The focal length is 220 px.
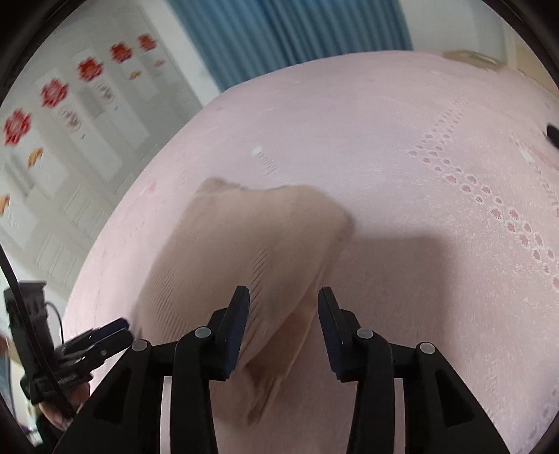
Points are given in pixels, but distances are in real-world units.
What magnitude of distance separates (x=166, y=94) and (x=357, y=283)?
231.2cm

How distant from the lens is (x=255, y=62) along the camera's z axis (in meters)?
1.462

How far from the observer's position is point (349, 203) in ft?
0.790

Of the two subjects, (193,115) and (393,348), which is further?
(193,115)

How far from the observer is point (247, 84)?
3.568 feet

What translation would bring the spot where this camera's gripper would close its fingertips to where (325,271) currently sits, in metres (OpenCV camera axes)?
(0.039, -0.005, 0.069)

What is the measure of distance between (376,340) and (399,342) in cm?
9.7

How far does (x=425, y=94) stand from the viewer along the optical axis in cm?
34.9

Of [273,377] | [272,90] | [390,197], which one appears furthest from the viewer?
[272,90]

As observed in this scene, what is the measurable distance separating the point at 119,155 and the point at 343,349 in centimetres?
183.5

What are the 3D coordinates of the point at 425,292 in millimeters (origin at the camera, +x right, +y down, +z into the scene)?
(121, 47, 151)

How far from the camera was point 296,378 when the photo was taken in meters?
0.145

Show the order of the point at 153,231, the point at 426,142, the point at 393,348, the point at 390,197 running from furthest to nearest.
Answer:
the point at 153,231
the point at 426,142
the point at 390,197
the point at 393,348

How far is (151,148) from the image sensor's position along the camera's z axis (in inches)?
58.40

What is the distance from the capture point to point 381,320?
0.509ft

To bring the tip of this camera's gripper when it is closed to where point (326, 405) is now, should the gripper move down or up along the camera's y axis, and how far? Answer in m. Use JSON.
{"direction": "down", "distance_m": 0.090}

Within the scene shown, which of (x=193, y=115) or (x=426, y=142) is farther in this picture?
(x=193, y=115)

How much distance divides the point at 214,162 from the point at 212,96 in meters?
2.061

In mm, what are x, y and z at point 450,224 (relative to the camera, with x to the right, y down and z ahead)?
(174, -14, 176)

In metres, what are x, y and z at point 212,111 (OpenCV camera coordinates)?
(-0.344, -0.611, 0.877)

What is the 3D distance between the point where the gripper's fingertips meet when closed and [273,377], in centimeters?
7.5

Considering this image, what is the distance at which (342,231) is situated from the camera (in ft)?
0.714

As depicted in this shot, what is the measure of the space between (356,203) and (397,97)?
0.360 meters

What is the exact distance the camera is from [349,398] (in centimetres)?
12.2

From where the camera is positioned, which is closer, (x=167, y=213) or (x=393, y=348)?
(x=393, y=348)

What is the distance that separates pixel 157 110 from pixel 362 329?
7.207 feet

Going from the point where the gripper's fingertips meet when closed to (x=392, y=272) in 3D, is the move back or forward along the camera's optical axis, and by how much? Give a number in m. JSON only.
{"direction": "forward", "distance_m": 0.047}
